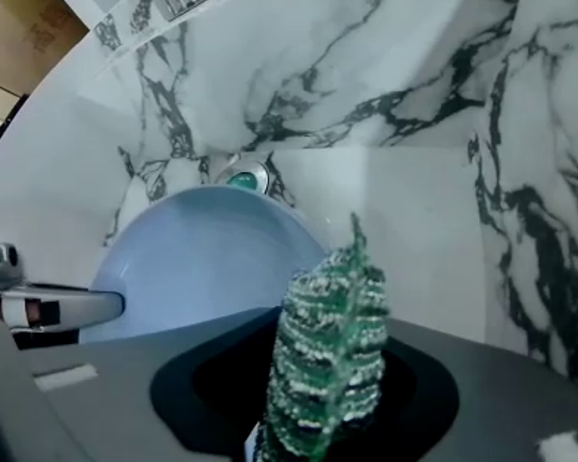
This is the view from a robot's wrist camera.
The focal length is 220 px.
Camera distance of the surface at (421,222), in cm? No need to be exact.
13 cm
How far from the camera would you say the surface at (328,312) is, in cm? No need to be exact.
7 cm
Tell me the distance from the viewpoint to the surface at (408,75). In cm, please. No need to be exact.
10 cm
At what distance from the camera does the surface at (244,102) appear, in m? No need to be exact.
0.15 m
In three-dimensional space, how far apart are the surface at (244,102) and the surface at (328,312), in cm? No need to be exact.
15 cm
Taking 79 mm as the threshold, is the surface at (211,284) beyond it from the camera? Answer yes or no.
Yes
